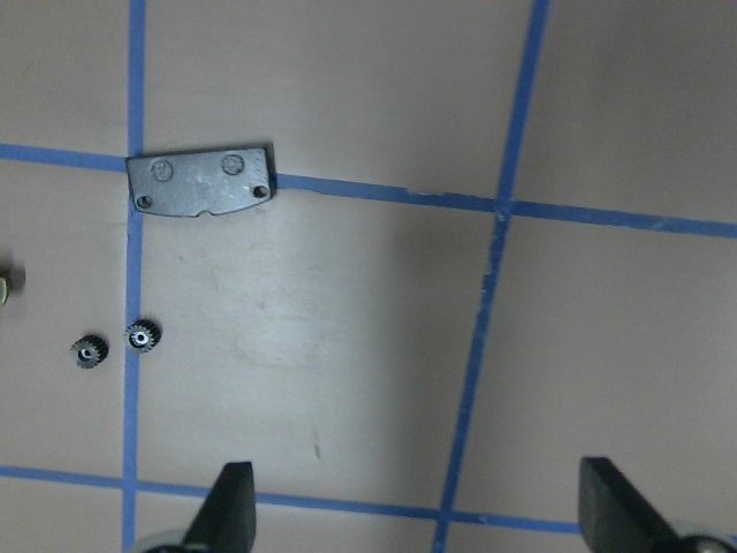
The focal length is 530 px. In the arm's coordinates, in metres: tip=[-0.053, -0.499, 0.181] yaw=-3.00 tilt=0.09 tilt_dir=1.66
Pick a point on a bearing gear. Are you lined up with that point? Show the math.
Bearing gear: at (90, 348)
Where the gripper would land: (392, 301)
Error right in the image ≈ -0.209 m
Error up in the image ≈ -0.026 m
Image right, in the arm's axes = (cos(yaw), sin(yaw)) = (cos(-3.00), sin(-3.00)) = (-0.990, -0.141)
Image up, in the arm's axes = (-sin(yaw), cos(yaw)) = (0.141, -0.990)
Move = error right · image right + error up · image up = -0.209 · (-0.990, -0.141) + (-0.026) · (0.141, -0.990) = (0.203, 0.055) m
New position = tip + move = (-0.053, -0.499) + (0.203, 0.055) = (0.150, -0.444) m
Length of the move = √(0.203² + 0.055²) = 0.210 m
Lined up (within 0.02 m)? 0.210 ≥ 0.02, so no
